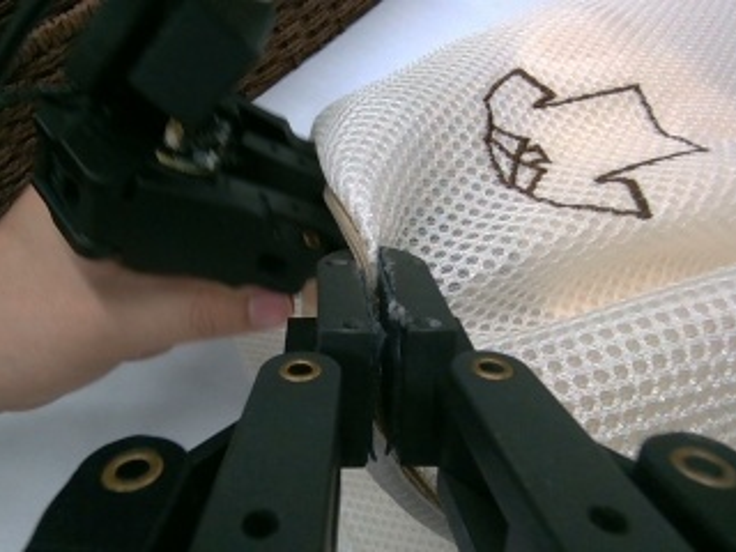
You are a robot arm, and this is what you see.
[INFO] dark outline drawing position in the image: (569, 129)
